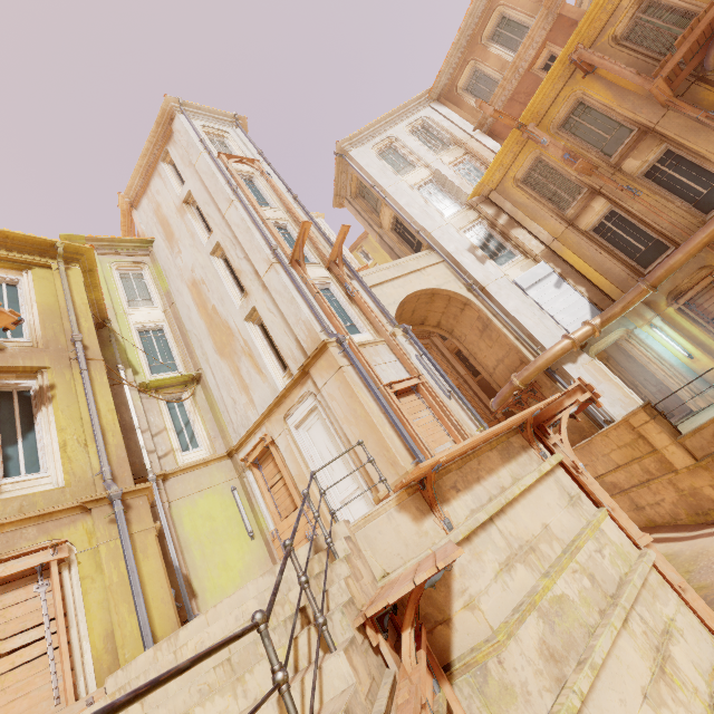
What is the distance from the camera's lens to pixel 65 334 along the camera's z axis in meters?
9.58

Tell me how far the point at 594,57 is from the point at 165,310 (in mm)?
18763

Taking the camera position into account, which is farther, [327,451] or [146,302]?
[146,302]

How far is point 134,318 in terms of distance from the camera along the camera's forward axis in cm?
1515

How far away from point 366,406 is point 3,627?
7.41 metres

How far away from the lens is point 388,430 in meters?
8.97

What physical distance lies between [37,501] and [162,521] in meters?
3.73

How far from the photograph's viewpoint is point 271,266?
476 inches

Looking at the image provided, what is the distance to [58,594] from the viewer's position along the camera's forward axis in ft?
19.7

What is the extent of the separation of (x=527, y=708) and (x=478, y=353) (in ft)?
43.0

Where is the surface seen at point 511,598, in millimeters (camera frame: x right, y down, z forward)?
(2260, 3533, 5223)

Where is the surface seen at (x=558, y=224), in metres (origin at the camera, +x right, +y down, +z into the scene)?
(8.42, -5.53, 14.93)

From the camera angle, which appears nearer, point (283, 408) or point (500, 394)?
point (283, 408)

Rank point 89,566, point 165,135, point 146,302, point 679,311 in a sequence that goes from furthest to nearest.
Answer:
1. point 165,135
2. point 146,302
3. point 679,311
4. point 89,566

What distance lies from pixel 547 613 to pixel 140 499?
7827 mm

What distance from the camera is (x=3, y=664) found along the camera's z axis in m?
5.30

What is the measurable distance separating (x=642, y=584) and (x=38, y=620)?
32.9 ft

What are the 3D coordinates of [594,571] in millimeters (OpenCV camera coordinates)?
(4023, 3645, 6059)

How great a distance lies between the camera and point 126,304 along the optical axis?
51.2 feet

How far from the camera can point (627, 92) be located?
12.6 meters

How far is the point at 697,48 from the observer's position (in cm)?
1076

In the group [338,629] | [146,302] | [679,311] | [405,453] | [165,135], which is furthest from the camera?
[165,135]
